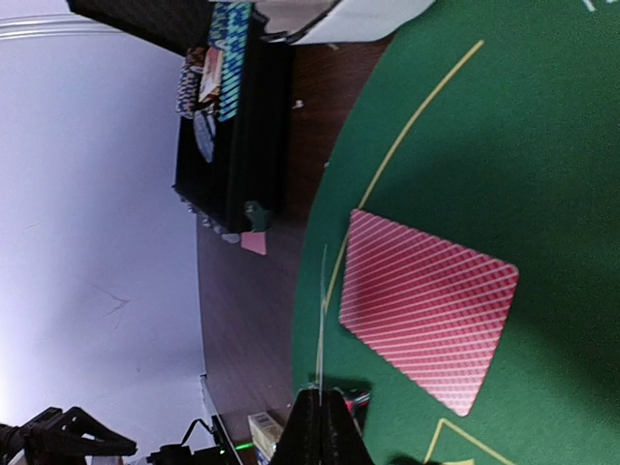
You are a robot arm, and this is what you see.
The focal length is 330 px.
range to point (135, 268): 54.7 centimeters
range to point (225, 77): 21.8 centimeters
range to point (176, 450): 44.8 centimeters
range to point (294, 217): 22.1 centimeters
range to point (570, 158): 7.2 centimeters
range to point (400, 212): 13.3 centimeters
